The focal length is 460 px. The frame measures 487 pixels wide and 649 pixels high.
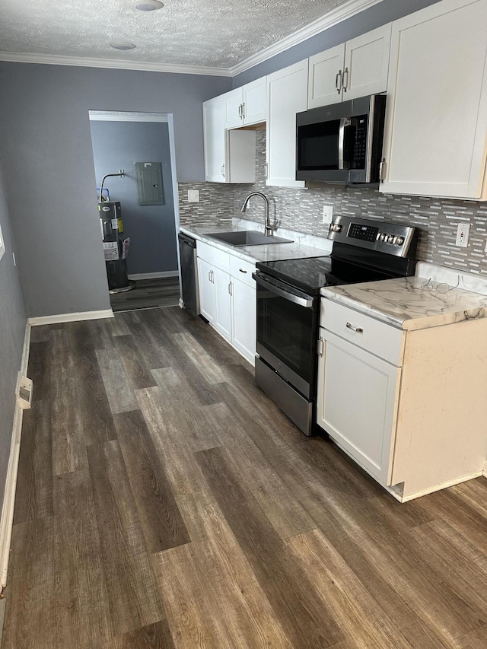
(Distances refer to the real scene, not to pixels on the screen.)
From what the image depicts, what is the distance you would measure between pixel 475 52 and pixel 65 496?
2.56 metres

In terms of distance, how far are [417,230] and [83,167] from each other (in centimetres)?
333

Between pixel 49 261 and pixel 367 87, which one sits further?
pixel 49 261

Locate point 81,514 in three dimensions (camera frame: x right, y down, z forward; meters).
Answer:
(-0.72, 0.85, 2.07)

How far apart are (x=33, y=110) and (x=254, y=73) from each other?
2034 millimetres

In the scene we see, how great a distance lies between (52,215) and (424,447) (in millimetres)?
3928

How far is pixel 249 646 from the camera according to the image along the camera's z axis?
148 cm

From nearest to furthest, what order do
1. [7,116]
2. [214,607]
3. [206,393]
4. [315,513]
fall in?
[214,607], [315,513], [206,393], [7,116]

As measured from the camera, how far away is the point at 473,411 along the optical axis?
212 cm

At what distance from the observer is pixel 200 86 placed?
4.70 m

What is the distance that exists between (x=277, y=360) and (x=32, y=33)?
2971 millimetres

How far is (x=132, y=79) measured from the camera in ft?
14.5

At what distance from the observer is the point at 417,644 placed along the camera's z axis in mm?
1477

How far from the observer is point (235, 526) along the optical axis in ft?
6.53

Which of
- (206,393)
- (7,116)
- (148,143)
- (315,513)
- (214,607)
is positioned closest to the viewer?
(214,607)

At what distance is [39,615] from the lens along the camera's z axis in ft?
5.24

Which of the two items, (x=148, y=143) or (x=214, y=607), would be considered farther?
(x=148, y=143)

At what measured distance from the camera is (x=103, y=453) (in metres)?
2.53

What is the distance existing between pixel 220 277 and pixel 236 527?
7.74 ft

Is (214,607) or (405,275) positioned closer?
(214,607)

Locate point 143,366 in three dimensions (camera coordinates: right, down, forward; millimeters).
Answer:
(-784, 328, 3631)

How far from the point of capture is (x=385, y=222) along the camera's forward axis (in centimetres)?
269

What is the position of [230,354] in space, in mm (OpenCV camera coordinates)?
(-110, 246, 3840)
